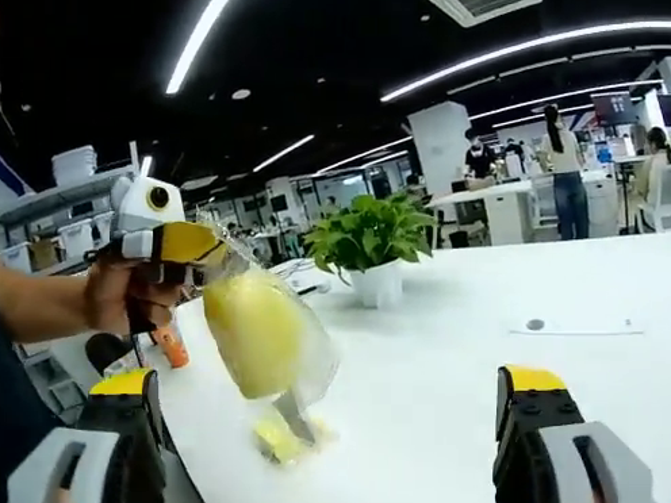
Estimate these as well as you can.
| depth difference (the potted plant at pixel (367, 242) farther than the yellow silicone block at pixel (256, 334)) | 54.5 centimeters |
| point (342, 357)/point (241, 465) farther from lens | point (342, 357) |
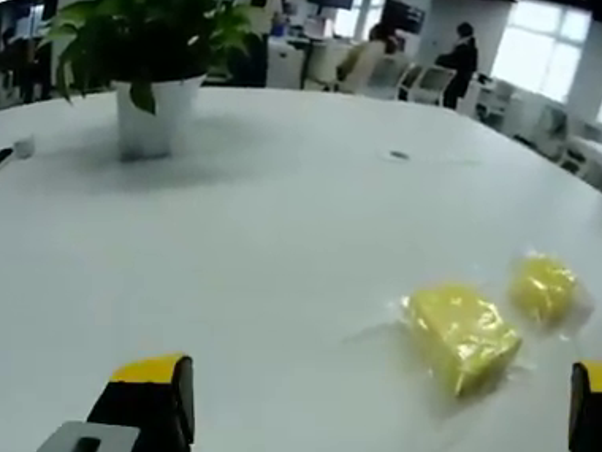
| the white table at pixel (255, 254)/the potted plant at pixel (152, 62) farther from lens | the potted plant |
